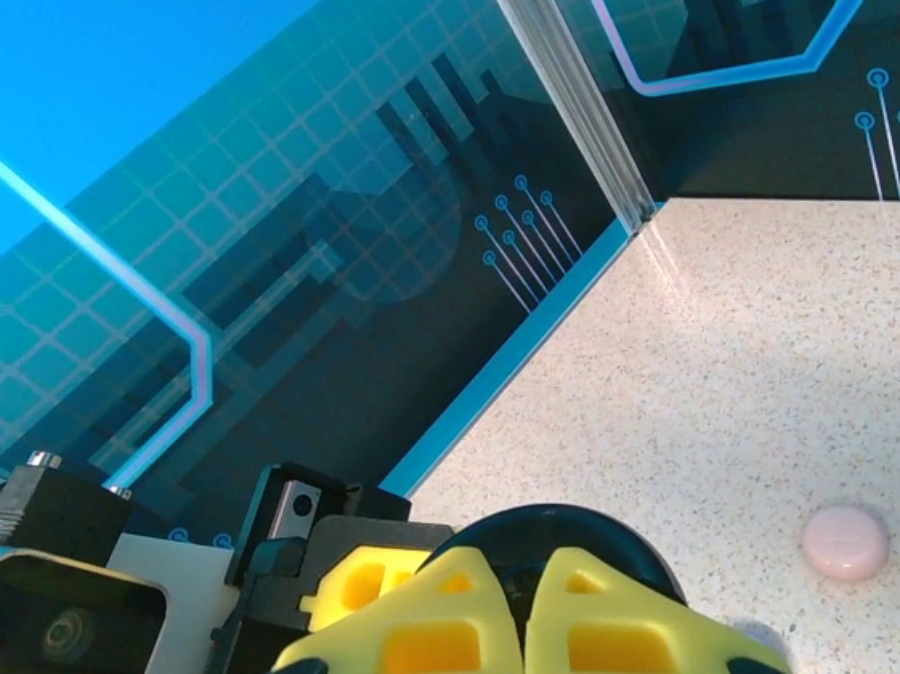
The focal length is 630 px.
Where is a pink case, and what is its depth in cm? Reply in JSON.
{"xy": [846, 543], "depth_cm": 38.5}
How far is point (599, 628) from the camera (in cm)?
7.0
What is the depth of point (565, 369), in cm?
68.2
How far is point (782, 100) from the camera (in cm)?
60.1
